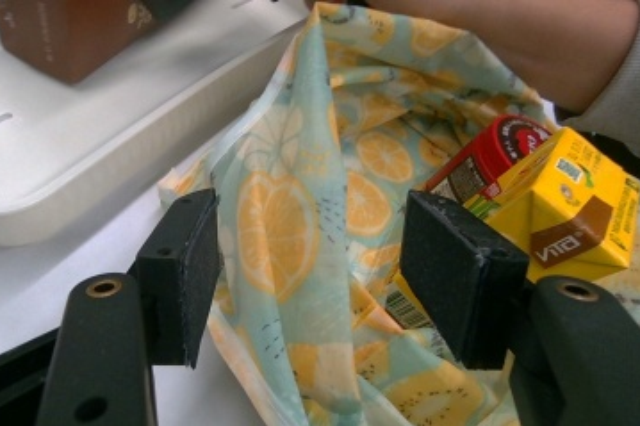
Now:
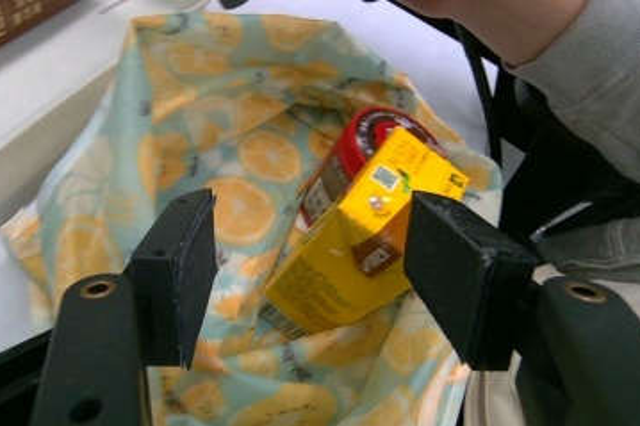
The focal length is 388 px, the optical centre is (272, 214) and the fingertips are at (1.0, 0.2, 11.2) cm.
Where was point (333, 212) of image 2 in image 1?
[522, 195]
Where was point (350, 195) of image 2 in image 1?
[540, 180]
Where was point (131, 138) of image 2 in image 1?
[321, 101]
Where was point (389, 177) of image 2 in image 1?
[573, 170]
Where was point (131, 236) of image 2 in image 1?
[325, 187]
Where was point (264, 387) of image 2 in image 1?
[429, 360]
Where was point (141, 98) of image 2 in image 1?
[325, 70]
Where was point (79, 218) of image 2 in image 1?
[261, 172]
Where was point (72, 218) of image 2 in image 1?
[256, 171]
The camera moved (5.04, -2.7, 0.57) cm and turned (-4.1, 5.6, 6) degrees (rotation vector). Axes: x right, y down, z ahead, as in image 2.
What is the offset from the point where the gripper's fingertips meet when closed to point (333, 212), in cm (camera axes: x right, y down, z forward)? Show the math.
In image 1: (522, 195)
Lens distortion: small
Without the rotation = (522, 195) rotated by (4.1, -5.6, -6) degrees = (469, 146)
Parallax in x = 469 - 333 = 136 px
Pixels from centre = 469 - 272 = 197 px
Depth = (focal length · move right - pixels from centre · move ahead) / parallax = (388 · 5.04 - 197 · 0.57) / 136 = (1955.52 - 112.29) / 136 = 1843.23 / 136 = 13.6 cm
Right of the camera = (x - centre x) · depth / focal length = (333 - 272) · 13.6 / 388 = 2.1 cm
Down from the camera = (y - centre y) · depth / focal length = (212 - 214) · 13.6 / 388 = -0.1 cm
From the fingertips = (right, down, depth) - fingertips = (2.1, -0.1, 13.6) - (1.0, 0.2, 11.2) = (1.1, -0.3, 2.4) cm
Between the fingers? no
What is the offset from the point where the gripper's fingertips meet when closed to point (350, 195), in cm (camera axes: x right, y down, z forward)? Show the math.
In image 1: (540, 180)
Lens distortion: small
Without the rotation = (540, 180) rotated by (4.1, -5.6, -6) degrees = (484, 130)
Parallax in x = 484 - 350 = 134 px
Pixels from centre = 484 - 272 = 212 px
Depth = (focal length · move right - pixels from centre · move ahead) / parallax = (388 · 5.04 - 212 · 0.57) / 134 = (1955.52 - 120.84) / 134 = 1834.68 / 134 = 13.7 cm
Right of the camera = (x - centre x) · depth / focal length = (350 - 272) · 13.7 / 388 = 2.8 cm
Down from the camera = (y - centre y) · depth / focal length = (195 - 214) · 13.7 / 388 = -0.7 cm
From the fingertips = (right, down, depth) - fingertips = (2.8, -0.7, 13.7) - (1.0, 0.2, 11.2) = (1.8, -0.9, 2.5) cm
Between the fingers? no
